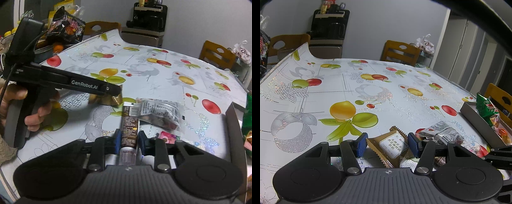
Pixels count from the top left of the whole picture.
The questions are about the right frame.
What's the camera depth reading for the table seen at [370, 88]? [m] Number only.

0.327

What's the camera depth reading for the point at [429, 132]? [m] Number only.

0.197

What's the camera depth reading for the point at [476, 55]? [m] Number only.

1.885

